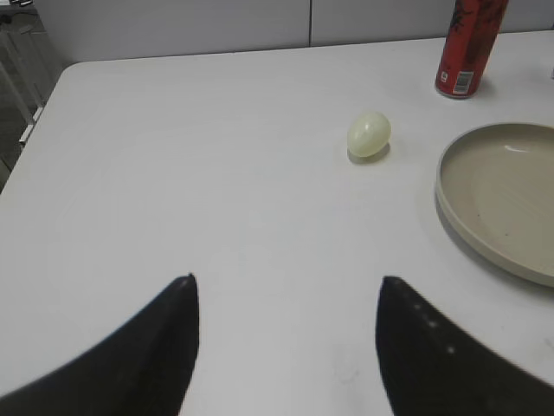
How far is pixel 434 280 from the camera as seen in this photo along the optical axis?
362 mm

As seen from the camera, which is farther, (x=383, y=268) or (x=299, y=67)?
(x=299, y=67)

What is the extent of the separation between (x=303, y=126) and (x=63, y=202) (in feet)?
0.909

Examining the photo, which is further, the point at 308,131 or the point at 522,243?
the point at 308,131

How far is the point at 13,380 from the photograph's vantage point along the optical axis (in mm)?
327

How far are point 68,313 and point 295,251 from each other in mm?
199

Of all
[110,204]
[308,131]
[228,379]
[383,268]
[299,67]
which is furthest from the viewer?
[299,67]

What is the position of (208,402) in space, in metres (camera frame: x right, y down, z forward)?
(-0.049, 0.149, 0.307)

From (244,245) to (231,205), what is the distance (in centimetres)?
5.2

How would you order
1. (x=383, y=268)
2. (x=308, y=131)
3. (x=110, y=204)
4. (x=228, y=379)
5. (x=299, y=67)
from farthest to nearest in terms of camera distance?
(x=299, y=67) → (x=308, y=131) → (x=110, y=204) → (x=383, y=268) → (x=228, y=379)

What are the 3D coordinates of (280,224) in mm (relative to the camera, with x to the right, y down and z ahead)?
(3, 30, 410)

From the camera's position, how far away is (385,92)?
0.562 m

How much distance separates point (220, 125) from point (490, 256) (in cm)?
32.8

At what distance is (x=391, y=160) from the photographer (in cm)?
46.6

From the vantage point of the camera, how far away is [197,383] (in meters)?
0.311

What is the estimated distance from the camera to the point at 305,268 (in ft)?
1.229

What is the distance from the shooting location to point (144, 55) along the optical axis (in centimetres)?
65.4

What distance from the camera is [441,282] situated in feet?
1.180

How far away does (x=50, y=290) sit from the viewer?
37.4 centimetres

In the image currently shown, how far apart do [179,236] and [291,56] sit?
1.155 feet

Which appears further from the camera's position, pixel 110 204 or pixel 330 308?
pixel 110 204

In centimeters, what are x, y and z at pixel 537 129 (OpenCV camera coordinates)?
(27.2, -6.7, 44.9)

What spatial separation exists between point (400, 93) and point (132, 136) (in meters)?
0.345
